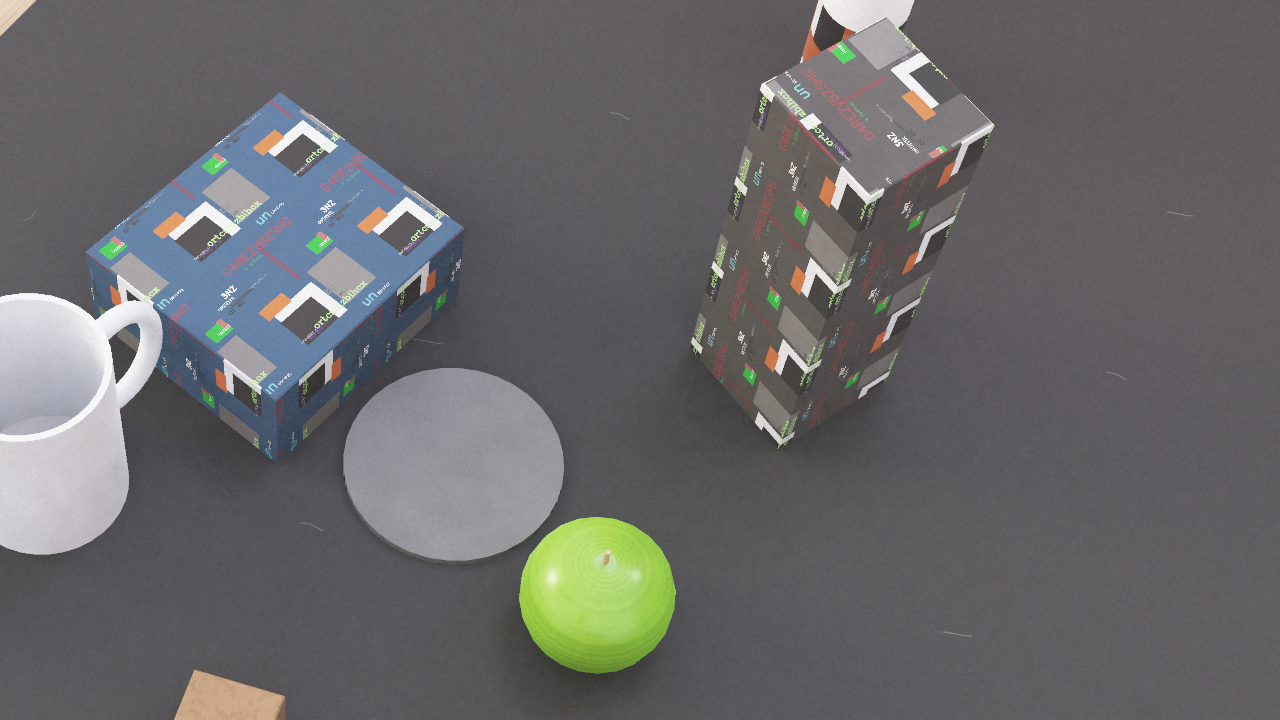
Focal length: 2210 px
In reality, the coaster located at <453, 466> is 4.1 inches wide.
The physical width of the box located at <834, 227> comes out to 4.1 inches.
